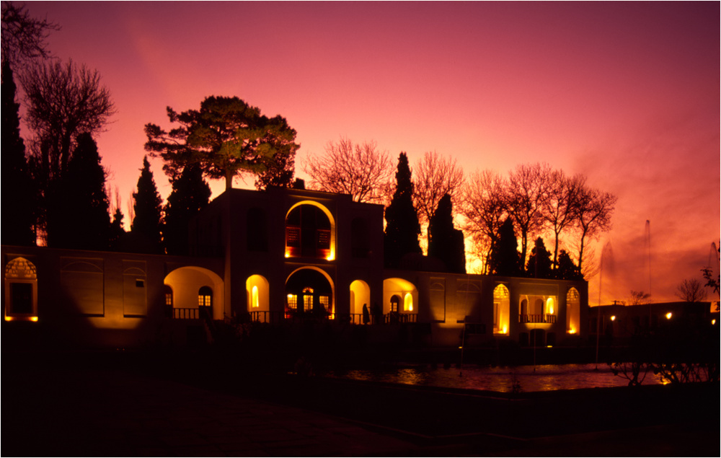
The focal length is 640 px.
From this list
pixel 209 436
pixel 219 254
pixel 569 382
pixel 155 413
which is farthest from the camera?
pixel 219 254

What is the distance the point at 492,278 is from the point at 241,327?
2033 cm

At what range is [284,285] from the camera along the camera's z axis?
29719 mm

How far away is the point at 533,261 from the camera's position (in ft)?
150

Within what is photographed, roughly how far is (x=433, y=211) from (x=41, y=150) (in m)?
24.2

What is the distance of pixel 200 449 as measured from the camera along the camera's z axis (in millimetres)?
6051

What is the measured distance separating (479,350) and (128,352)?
12481 millimetres

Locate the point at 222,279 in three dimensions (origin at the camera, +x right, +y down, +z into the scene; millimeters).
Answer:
(-6298, 2302, 29312)

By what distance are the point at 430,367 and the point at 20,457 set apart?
52.8 ft

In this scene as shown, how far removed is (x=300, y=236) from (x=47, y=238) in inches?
575

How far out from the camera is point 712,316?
10922 mm

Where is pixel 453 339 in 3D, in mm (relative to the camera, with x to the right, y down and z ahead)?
(5017, 5928, 34531)

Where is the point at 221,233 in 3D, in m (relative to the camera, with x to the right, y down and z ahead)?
(-6.48, 0.20, 30.02)

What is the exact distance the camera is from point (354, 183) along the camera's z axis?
41719mm

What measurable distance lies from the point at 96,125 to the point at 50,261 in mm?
12339

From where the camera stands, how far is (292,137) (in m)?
38.7

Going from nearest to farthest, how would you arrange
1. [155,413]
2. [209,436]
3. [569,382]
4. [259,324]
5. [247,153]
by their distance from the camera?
[209,436], [155,413], [569,382], [259,324], [247,153]

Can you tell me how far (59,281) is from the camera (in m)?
25.1

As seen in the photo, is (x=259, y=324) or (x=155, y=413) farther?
(x=259, y=324)

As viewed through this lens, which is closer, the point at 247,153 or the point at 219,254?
the point at 219,254

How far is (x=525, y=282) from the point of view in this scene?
125ft

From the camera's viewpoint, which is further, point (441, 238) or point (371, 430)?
point (441, 238)

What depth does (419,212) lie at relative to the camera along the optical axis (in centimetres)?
4397
